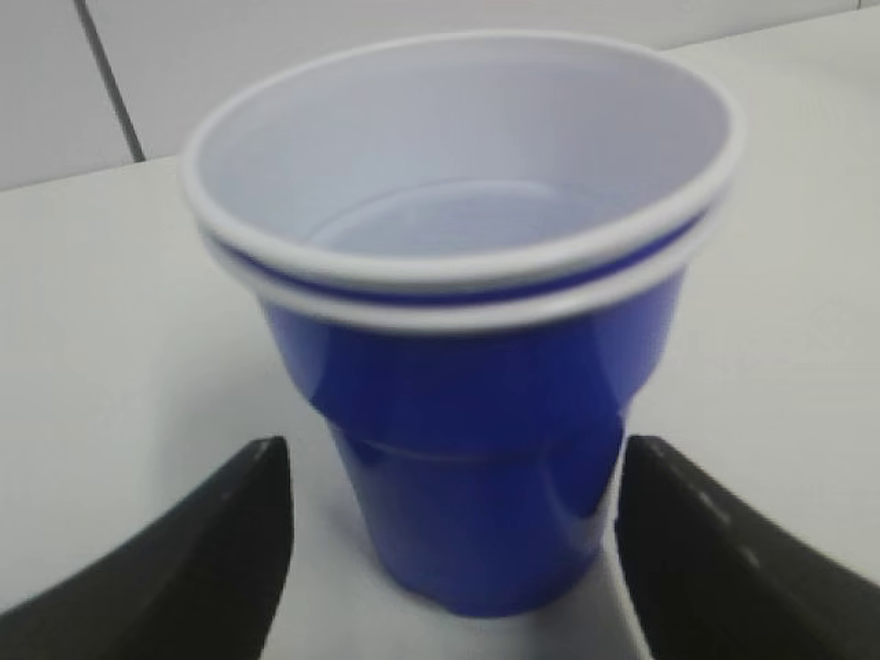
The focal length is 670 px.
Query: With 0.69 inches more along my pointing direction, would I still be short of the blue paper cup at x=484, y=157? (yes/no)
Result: Yes
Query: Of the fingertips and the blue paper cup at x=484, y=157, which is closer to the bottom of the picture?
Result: The fingertips
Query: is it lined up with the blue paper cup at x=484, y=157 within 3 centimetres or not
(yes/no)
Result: No
